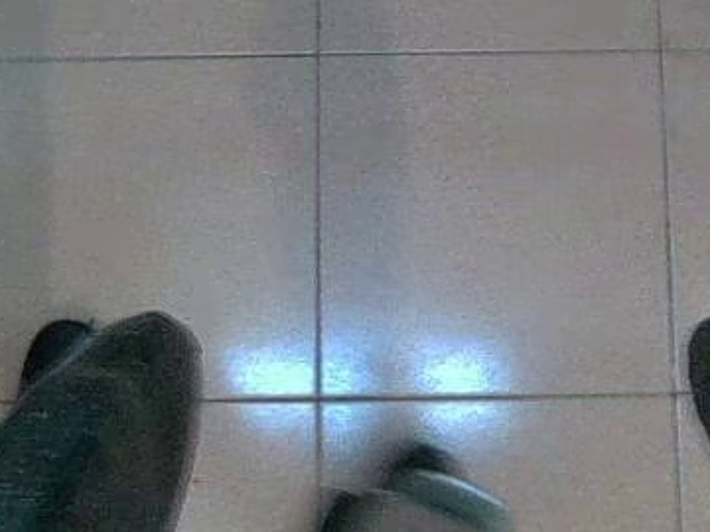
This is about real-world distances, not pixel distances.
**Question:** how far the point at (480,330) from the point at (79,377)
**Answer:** 60 centimeters.

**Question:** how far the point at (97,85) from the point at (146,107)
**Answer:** 5 centimeters.

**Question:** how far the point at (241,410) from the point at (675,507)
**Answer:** 37 centimeters.

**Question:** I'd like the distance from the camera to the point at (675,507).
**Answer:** 64 centimeters.

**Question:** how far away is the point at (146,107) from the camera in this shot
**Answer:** 68 centimeters.

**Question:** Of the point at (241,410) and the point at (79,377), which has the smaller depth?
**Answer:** The point at (79,377).

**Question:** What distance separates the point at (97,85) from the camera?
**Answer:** 68 centimeters.

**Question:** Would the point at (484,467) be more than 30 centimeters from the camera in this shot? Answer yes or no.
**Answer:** Yes.

